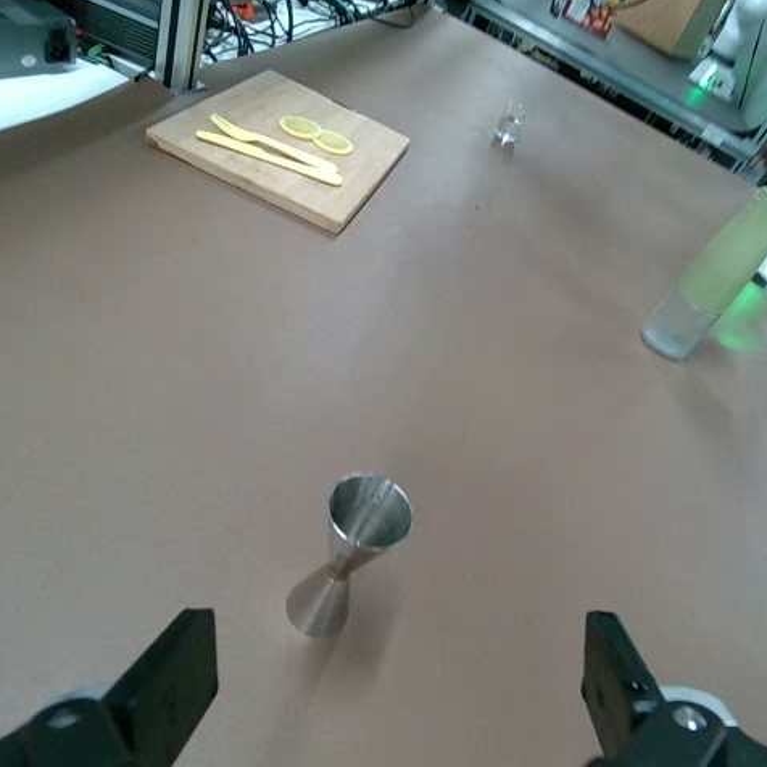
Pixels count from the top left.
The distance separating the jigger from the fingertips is 17 centimeters.
